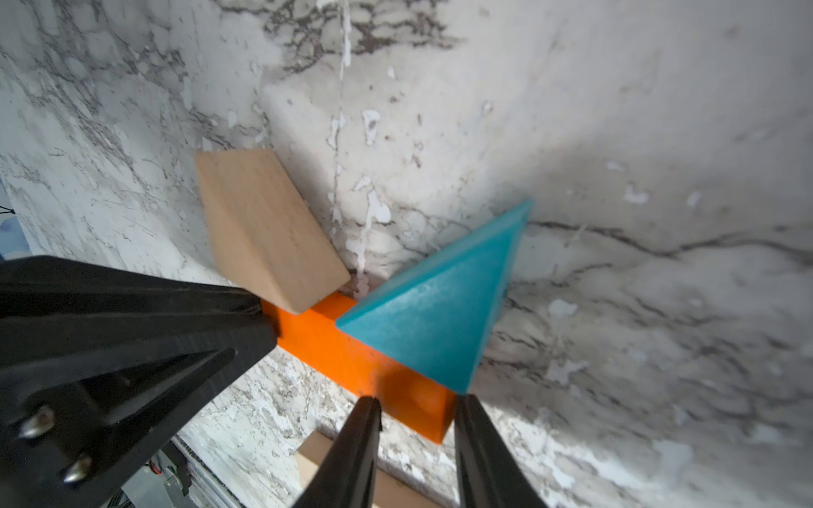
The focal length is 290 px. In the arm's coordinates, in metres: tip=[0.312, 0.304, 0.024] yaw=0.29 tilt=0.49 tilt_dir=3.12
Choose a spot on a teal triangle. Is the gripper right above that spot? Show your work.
Teal triangle: pixel (435, 308)
Spot straight below the gripper: (410, 415)
Offset right in the image ≈ 0.013 m
Offset up in the image ≈ 0.047 m
Image right, in the arm's axes = (cos(yaw), sin(yaw)) = (cos(0.29), sin(0.29)) = (0.958, 0.286)
Image up, in the arm's axes = (-sin(yaw), cos(yaw)) = (-0.286, 0.958)
Move = offset right · image right + offset up · image up = 0.013 · (0.958, 0.286) + 0.047 · (-0.286, 0.958) = (-0.001, 0.049) m
Target = tip + move = (0.312, 0.304) + (-0.001, 0.049) = (0.311, 0.353) m
Length of the move = √((-0.001)² + 0.049²) = 0.049 m
Lined up (within 0.02 m)? 0.049 ≥ 0.02, so no
